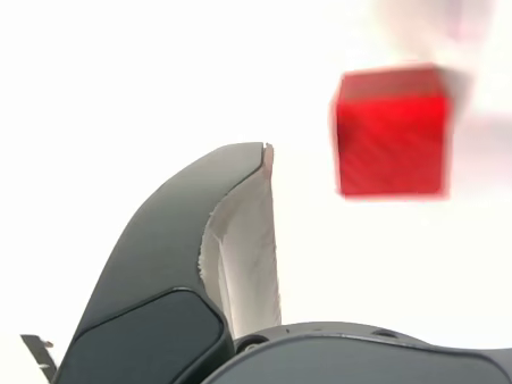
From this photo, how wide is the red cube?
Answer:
It's about 39 mm across.
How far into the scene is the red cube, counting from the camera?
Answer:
Its depth is about 161 mm.
